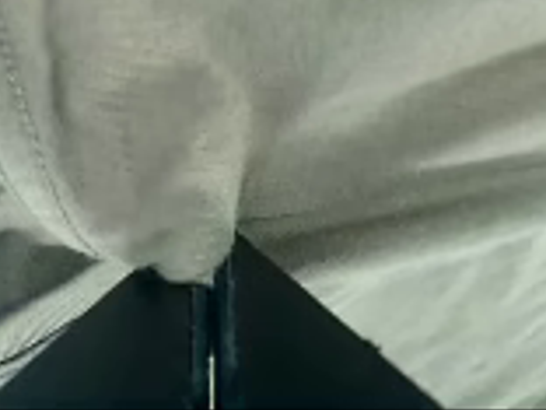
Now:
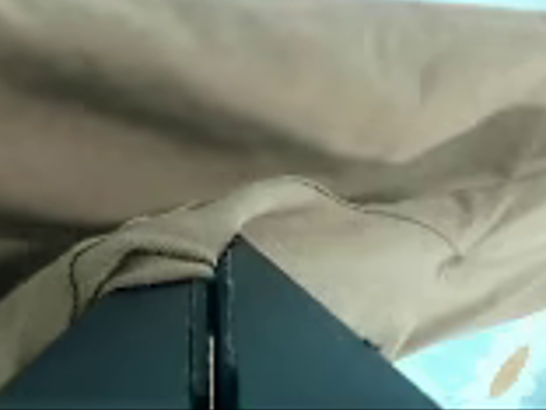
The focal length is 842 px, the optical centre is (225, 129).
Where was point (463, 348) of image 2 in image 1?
out of view
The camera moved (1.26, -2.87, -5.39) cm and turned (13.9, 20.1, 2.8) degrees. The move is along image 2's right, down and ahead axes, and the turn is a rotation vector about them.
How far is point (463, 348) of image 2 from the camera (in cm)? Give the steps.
In image 1: out of view, so can't triangulate
Depth ≈ 46.0 cm
